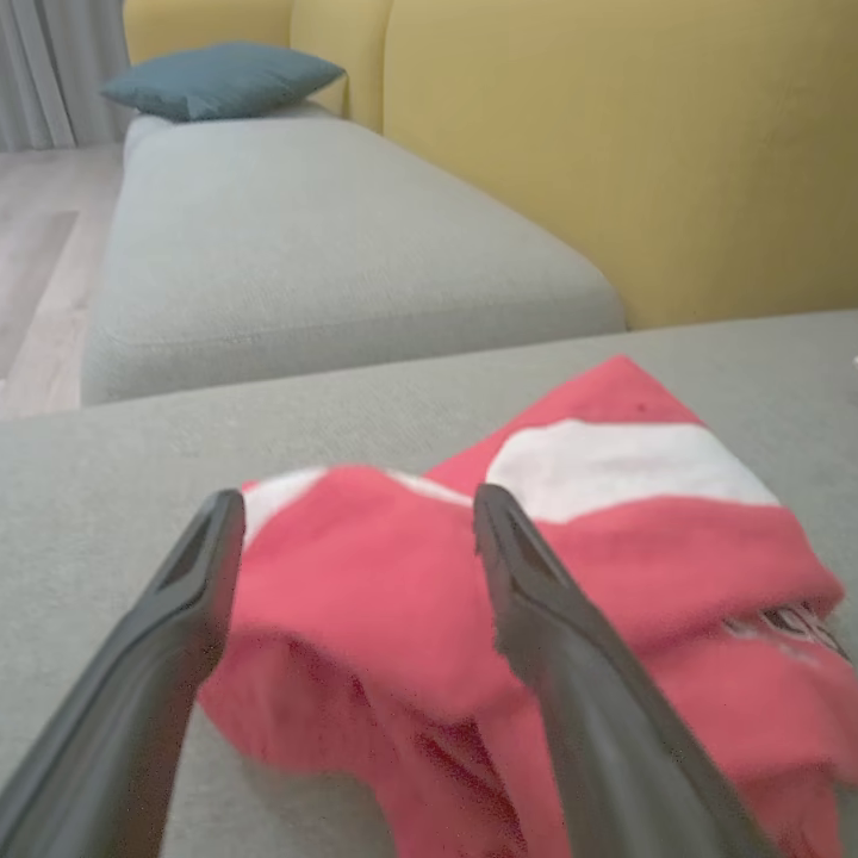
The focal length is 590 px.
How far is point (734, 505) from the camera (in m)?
0.159
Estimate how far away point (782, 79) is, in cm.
46.9
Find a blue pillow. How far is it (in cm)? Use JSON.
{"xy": [237, 79], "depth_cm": 139.3}
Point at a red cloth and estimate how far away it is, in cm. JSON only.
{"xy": [348, 540], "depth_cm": 14.9}
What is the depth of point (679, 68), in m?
0.545
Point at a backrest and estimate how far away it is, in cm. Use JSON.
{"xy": [740, 141], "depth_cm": 50.5}
